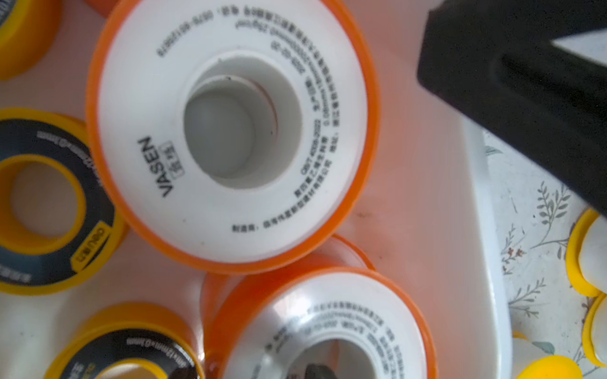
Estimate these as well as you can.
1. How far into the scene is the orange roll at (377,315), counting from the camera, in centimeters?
approx. 9 cm
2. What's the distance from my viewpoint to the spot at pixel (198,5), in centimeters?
approx. 7 cm
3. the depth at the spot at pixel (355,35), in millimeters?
approx. 86 mm
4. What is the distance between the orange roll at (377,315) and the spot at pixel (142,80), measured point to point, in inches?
approx. 3 in
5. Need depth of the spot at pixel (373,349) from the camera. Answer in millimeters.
approx. 92 mm
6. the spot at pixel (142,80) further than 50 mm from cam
yes
